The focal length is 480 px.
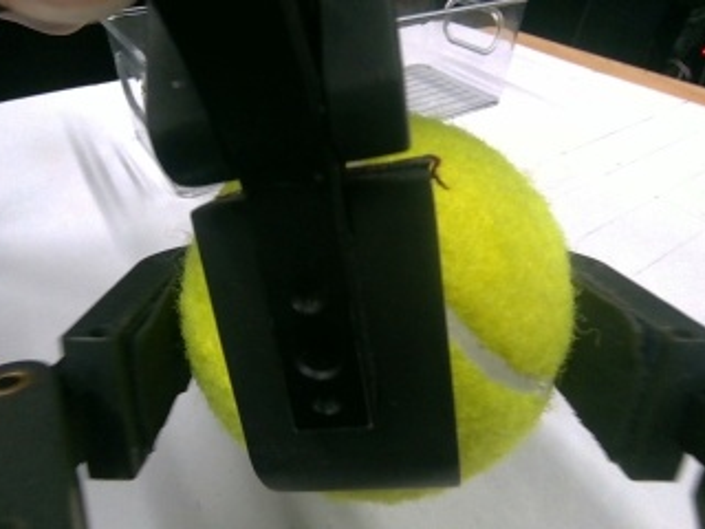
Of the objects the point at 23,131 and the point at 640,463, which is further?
the point at 23,131

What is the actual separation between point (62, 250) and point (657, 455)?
0.773 feet

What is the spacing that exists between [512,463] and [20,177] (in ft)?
0.95

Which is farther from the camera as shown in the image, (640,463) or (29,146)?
(29,146)

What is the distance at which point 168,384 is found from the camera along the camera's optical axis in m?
0.08

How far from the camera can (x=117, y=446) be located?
6.6cm

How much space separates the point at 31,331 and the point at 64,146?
0.526 feet

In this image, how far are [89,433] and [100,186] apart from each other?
0.23m

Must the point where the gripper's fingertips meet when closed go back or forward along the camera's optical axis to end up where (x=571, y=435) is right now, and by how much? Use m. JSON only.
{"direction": "forward", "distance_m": 0.047}

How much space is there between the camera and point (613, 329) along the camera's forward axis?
7.3 centimetres

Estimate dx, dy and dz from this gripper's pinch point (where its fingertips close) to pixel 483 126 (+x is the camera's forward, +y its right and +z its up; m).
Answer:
(0.220, 0.087, 0.101)

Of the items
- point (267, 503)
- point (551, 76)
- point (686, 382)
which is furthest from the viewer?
point (551, 76)

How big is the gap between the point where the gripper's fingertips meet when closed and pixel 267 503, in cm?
7.3

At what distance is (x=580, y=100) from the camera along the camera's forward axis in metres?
0.37

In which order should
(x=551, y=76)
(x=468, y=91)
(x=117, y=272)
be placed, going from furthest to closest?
(x=551, y=76) → (x=468, y=91) → (x=117, y=272)

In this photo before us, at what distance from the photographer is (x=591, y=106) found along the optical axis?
362mm

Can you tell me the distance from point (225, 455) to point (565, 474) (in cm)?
10.5

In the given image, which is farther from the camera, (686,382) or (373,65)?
(686,382)

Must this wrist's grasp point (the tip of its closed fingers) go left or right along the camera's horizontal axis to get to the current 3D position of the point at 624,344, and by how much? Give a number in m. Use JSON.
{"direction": "right", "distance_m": 0.037}

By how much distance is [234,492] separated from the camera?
5.51 inches

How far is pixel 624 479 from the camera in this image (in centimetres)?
14.9

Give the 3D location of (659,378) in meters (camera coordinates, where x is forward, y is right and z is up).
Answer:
(0.067, 0.042, -0.015)

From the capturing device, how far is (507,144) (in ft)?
1.03

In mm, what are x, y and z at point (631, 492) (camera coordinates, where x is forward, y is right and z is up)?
(146, 82, -68)

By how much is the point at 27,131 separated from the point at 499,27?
31.8 centimetres

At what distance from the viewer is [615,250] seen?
234 millimetres

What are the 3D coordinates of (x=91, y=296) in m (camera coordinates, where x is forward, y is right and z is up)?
(0.196, -0.111, -0.014)
